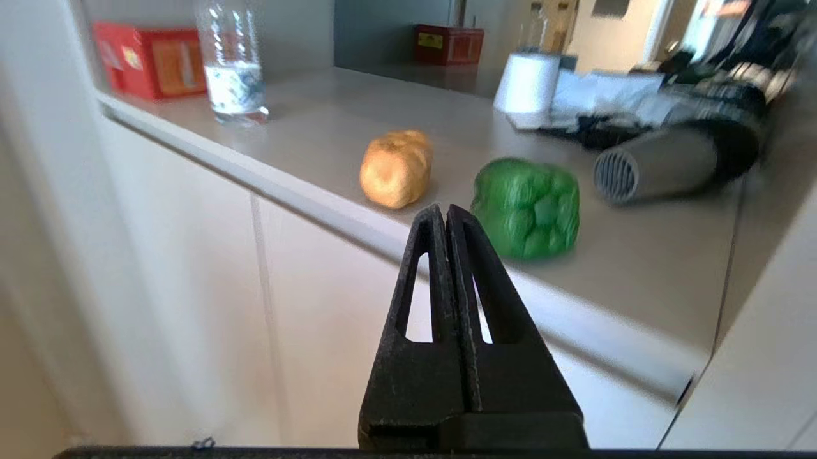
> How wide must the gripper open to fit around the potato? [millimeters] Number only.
64
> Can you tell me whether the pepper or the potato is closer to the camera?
pepper
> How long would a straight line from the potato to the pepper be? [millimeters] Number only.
123
